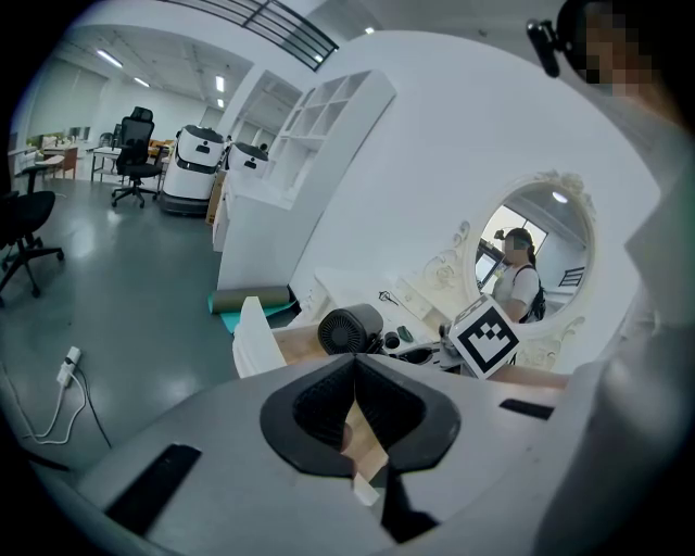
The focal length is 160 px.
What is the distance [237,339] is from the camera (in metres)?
0.256

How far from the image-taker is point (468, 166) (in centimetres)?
54.7

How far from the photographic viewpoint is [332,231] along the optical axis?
107.9 centimetres

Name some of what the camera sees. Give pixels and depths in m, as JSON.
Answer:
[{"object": "hair dryer", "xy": [351, 330], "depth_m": 0.200}]

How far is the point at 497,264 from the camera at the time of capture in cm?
51.5

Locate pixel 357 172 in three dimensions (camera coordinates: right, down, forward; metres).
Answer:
(0.057, -0.693, 0.973)

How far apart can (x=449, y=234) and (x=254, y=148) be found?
2.454m

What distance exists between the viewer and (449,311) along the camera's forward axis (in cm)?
54.7

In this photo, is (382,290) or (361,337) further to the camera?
(382,290)

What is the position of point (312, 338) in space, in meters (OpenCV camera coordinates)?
(-0.095, 0.159, 0.403)

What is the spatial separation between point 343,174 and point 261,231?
68.9 centimetres

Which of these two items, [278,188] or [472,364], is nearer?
[472,364]

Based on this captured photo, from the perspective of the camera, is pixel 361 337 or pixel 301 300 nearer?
pixel 361 337

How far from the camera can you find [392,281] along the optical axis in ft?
2.539

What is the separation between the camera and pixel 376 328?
0.749ft

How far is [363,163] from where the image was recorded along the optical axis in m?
0.948

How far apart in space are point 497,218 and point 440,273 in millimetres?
326

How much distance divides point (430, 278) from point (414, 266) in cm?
9.5
